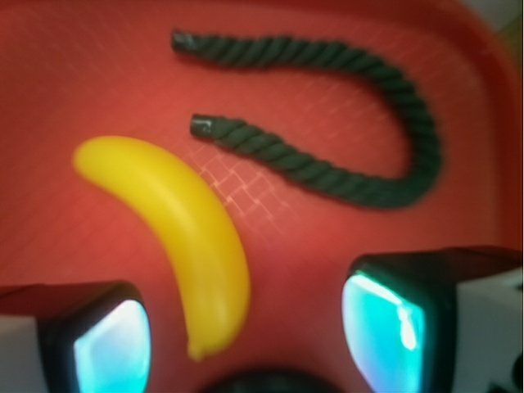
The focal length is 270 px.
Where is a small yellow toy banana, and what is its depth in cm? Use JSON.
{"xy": [176, 224], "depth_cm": 8.8}
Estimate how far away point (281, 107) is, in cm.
11.8
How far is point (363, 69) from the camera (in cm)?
11.3
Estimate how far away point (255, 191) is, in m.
0.11
